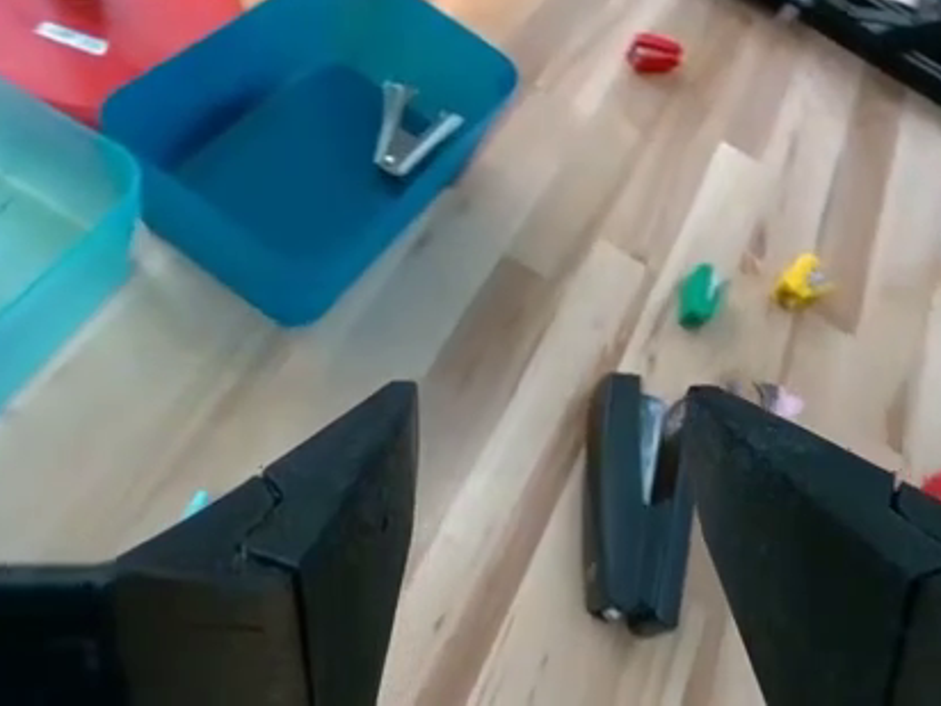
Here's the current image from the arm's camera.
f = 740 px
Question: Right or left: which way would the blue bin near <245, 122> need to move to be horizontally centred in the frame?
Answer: right

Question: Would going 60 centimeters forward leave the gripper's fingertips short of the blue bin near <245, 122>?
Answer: No

